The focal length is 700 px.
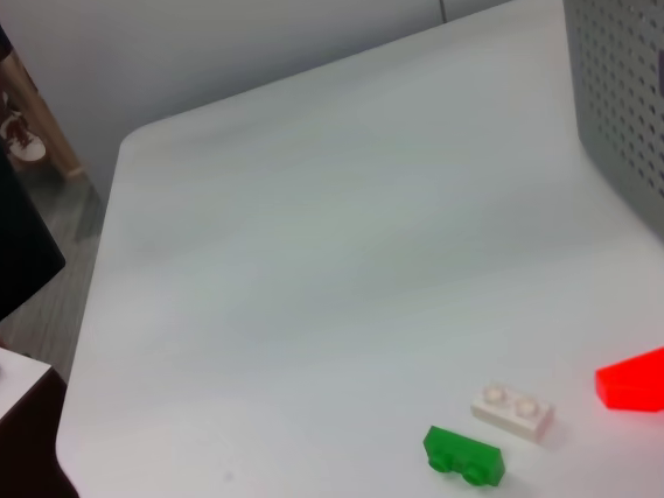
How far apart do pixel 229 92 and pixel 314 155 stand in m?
0.200

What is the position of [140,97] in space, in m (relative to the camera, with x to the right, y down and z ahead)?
(-0.188, -0.149, 0.698)

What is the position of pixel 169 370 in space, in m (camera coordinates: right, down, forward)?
(-0.092, 0.069, 0.400)

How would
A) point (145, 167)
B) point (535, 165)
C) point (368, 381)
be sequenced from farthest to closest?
point (145, 167) > point (535, 165) > point (368, 381)

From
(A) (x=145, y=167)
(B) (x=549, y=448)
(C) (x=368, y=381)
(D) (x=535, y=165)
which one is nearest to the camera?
(B) (x=549, y=448)

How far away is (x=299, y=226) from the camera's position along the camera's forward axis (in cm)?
47.7

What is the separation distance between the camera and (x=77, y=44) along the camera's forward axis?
662mm

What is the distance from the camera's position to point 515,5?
2.149 ft

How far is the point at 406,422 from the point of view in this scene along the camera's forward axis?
0.325 meters

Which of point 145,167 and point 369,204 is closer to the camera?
point 369,204

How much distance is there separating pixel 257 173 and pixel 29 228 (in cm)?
28.5

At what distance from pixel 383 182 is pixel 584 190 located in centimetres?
13.3

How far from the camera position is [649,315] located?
0.335 m

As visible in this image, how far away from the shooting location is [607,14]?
13.14 inches

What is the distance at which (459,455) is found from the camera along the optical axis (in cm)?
29.2

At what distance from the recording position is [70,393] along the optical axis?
40.7cm

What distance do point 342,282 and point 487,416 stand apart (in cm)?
13.3

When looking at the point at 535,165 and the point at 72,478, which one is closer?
the point at 72,478

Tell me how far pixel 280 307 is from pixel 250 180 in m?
0.158

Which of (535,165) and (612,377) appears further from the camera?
(535,165)

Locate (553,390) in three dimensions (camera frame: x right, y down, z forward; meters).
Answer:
(0.099, 0.063, 0.318)

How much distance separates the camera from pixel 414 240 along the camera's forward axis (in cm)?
42.9

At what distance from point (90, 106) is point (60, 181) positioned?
1942 mm
